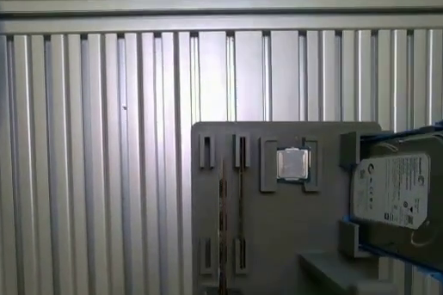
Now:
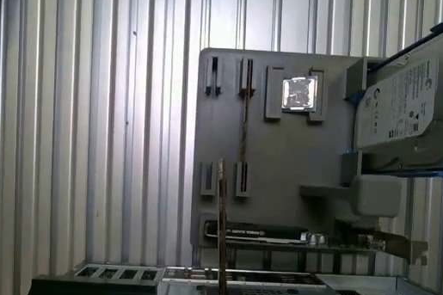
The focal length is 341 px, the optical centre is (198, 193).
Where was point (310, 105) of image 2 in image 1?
[305, 176]
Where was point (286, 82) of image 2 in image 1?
[279, 152]
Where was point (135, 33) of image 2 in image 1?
[125, 108]
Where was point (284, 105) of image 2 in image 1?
[278, 175]
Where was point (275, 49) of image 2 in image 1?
[267, 118]
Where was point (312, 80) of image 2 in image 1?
[306, 151]
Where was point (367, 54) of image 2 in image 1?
[360, 117]
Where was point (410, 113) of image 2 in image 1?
[404, 203]
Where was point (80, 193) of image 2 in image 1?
[81, 272]
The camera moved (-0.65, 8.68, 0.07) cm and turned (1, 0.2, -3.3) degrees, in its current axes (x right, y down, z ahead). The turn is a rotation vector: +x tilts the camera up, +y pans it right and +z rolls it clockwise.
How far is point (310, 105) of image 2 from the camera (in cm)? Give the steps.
Match in image 1: (305, 176)
Lens distortion: small
Corrected for the turn = (305, 176) rotated by (-1, -0.2, 3.3) degrees = (304, 188)
Shift in y = 188 - 105 = 83 px
Pixels from centre = 188 - 193 = -5 px
Depth = (focal length * move down - pixels from centre * move ahead) / shift = (341 * 8.68 - (-5) * 0.07) / 83 = (2959.88 - (-0.35)) / 83 = 2960.23 / 83 = 35.7 cm
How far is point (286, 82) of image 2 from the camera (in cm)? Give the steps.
Match in image 1: (279, 152)
Lens distortion: small
Corrected for the turn = (279, 152) rotated by (-1, -0.2, 3.3) degrees = (280, 163)
Shift in y = 163 - 82 = 81 px
Pixels from centre = 163 - 193 = -30 px
Depth = (focal length * move down - pixels from centre * move ahead) / shift = (341 * 8.68 - (-30) * 0.07) / 81 = (2959.88 - (-2.1)) / 81 = 2961.98 / 81 = 36.6 cm
